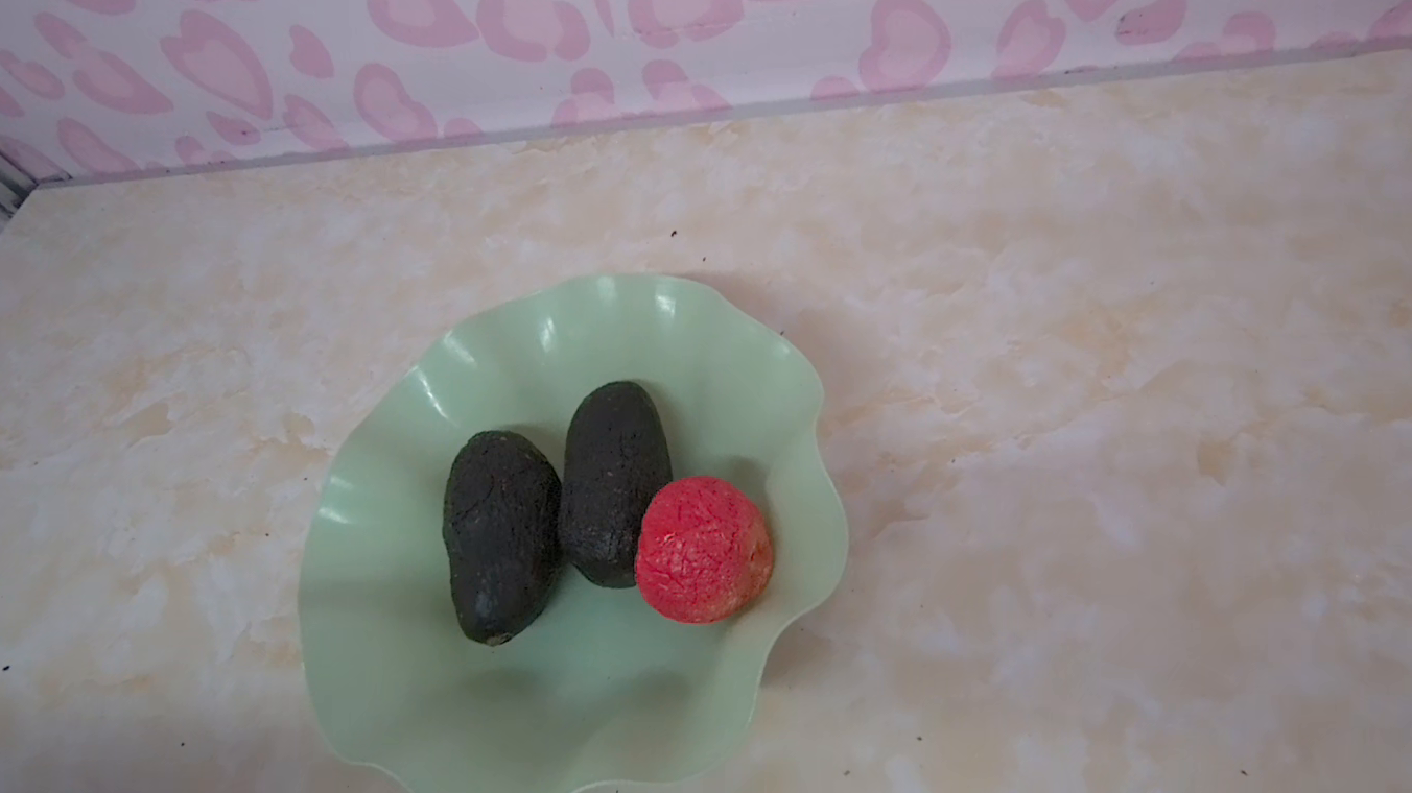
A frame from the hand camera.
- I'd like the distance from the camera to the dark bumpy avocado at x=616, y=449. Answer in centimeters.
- Approximately 30.3 centimeters.
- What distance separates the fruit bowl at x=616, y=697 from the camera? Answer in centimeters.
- Depth: 29.8 centimeters.
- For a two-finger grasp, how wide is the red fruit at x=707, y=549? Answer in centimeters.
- Approximately 5.1 centimeters.
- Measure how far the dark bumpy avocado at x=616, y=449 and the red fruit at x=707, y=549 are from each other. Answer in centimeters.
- ~6.9 centimeters
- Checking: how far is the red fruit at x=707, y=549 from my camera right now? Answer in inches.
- 10.3 inches or so.
